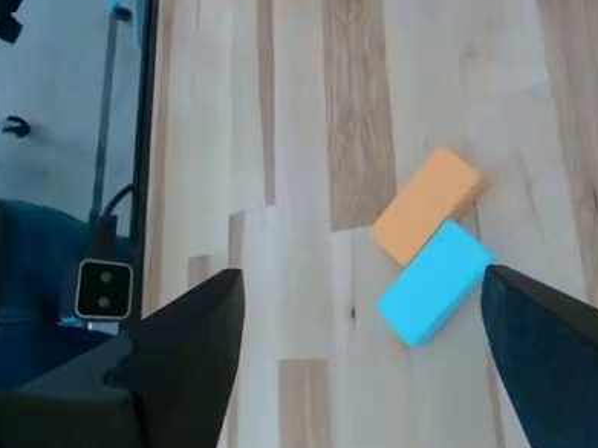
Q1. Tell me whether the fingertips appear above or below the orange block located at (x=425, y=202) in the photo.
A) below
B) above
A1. A) below

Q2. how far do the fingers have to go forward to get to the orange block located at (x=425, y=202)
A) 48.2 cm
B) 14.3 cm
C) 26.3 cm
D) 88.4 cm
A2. B) 14.3 cm

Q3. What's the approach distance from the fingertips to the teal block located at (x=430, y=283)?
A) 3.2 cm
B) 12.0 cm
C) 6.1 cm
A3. B) 12.0 cm

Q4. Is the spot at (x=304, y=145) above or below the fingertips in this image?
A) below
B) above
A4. B) above

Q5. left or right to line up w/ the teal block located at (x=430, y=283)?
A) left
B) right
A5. B) right

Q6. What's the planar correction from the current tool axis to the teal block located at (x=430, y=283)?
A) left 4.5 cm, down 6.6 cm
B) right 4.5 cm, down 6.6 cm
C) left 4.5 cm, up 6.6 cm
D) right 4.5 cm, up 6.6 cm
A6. B) right 4.5 cm, down 6.6 cm

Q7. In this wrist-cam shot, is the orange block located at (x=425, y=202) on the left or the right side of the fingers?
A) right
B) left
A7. A) right

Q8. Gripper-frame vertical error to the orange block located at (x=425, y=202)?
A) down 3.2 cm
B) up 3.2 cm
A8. A) down 3.2 cm

